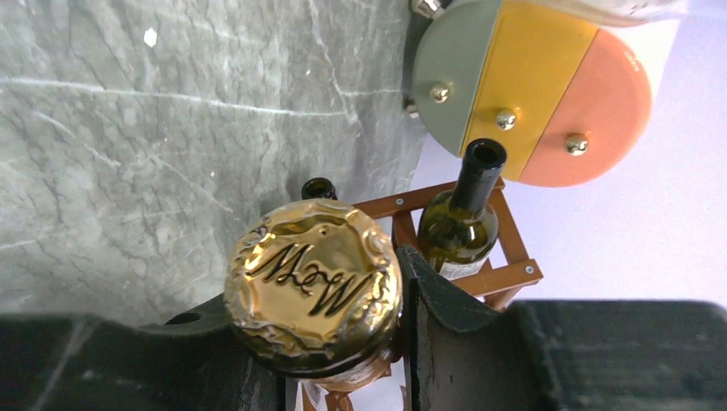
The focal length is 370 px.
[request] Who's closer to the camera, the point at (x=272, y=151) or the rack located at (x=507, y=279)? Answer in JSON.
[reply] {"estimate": "point at (x=272, y=151)"}
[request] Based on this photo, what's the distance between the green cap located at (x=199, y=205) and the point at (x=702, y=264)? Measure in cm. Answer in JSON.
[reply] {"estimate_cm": null}
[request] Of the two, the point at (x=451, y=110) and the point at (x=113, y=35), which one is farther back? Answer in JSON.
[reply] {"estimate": "point at (x=451, y=110)"}
